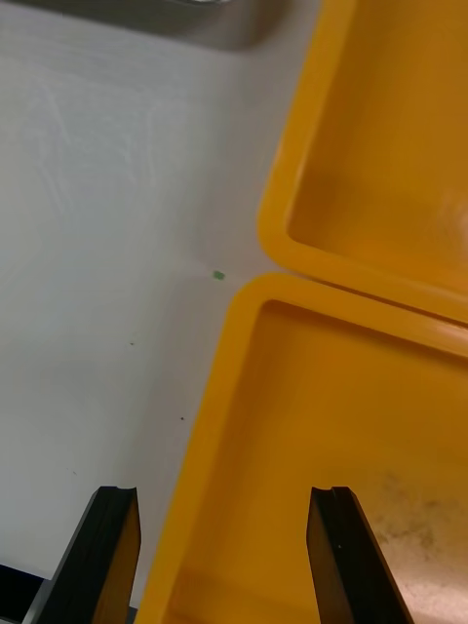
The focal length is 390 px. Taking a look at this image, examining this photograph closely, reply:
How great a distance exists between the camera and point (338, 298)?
20.3 cm

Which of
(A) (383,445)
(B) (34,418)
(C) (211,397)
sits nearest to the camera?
(C) (211,397)

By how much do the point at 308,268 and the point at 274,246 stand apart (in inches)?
0.84

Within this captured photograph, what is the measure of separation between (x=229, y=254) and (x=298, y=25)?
0.156 meters

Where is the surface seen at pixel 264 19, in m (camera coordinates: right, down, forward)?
(0.026, -0.193, 0.252)

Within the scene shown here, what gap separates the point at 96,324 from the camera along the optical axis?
0.282 m

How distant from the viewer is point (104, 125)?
0.870 ft

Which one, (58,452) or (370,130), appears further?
(58,452)

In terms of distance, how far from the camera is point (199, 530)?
0.295 meters

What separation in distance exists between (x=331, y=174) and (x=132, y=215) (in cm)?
13.9

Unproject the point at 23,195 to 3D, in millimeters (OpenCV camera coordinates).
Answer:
(-145, -84, 275)

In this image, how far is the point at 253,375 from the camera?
0.913ft

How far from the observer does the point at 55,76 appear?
0.869 feet

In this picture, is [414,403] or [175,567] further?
[414,403]

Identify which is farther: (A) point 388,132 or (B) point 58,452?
(B) point 58,452

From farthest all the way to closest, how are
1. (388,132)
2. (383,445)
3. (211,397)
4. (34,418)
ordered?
(34,418) → (383,445) → (388,132) → (211,397)

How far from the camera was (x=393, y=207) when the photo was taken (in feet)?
0.842

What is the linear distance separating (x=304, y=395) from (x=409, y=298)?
109 millimetres

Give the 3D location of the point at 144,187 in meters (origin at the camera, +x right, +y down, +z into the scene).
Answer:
(-0.056, -0.086, 0.267)

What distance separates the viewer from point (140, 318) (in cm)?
28.1

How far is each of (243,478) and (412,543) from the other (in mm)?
134

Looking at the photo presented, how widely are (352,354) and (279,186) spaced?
0.134 meters

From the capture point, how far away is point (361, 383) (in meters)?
0.272
